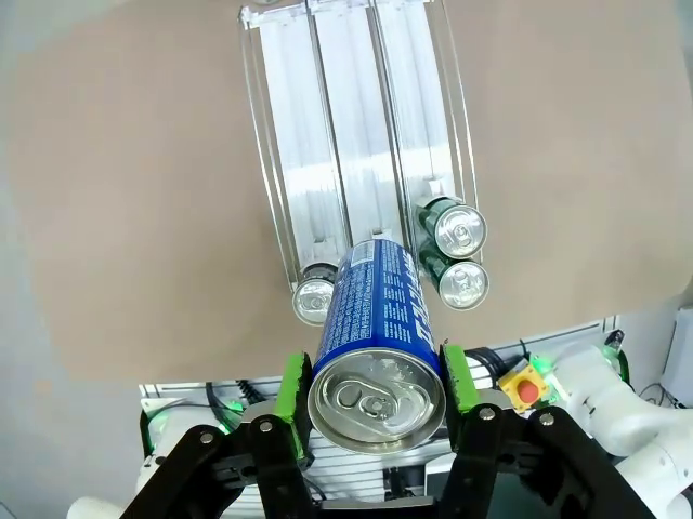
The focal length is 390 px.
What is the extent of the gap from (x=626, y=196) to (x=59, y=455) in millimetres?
2869

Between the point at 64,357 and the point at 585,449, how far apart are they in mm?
767

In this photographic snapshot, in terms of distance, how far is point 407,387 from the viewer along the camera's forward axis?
13.0cm

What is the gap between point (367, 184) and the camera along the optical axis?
0.483 meters

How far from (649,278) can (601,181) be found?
20.1 centimetres

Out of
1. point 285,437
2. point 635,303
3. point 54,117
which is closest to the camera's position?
point 285,437

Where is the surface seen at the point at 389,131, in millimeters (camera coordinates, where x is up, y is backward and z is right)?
(165, -465, 54)

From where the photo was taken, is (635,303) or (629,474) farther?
(635,303)

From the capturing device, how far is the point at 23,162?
1.569 ft

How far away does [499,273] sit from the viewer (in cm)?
51.9

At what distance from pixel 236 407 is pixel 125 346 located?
27.3cm

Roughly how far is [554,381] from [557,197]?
1.306ft

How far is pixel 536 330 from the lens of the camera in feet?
1.782

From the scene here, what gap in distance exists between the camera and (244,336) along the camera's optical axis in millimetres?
550

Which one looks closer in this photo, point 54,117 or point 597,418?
point 54,117

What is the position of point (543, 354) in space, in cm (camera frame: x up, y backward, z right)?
(-18.2, -71.3, 39.9)

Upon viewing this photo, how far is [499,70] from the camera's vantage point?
445 millimetres

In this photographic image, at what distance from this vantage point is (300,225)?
1.631 ft

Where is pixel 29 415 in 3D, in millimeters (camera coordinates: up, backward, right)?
(-917, -1688, -1911)

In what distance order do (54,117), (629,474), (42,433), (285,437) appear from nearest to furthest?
(285,437)
(629,474)
(54,117)
(42,433)

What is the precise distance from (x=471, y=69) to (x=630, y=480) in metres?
0.604

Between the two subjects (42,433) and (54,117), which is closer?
(54,117)

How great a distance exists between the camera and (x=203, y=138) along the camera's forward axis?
1.552 feet
